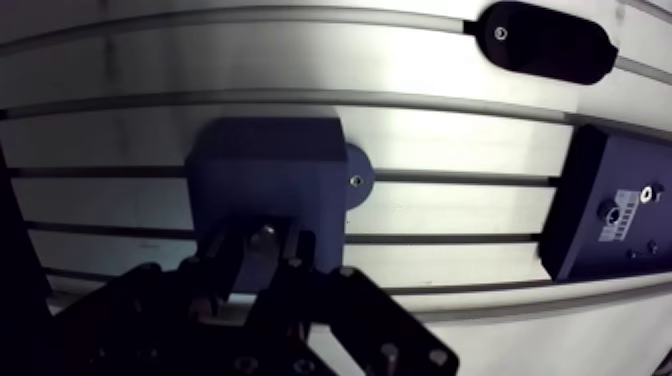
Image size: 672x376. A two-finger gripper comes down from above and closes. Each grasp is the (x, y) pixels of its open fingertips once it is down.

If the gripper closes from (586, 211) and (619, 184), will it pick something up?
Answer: No

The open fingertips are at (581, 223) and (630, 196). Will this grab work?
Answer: Yes

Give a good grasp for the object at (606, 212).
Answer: [[592, 229], [621, 188]]

